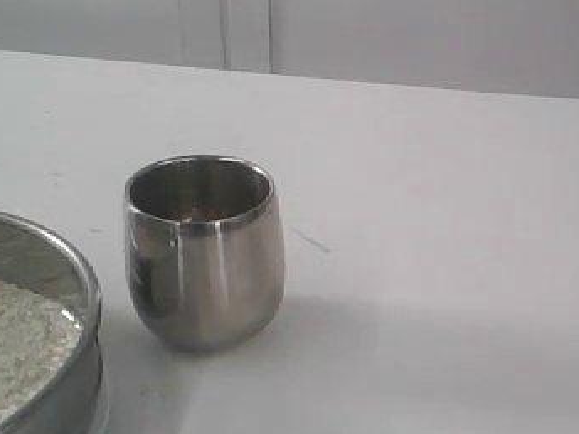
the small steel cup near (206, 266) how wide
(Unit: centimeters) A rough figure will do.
8 centimeters

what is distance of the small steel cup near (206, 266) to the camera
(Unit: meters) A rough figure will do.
0.39 meters

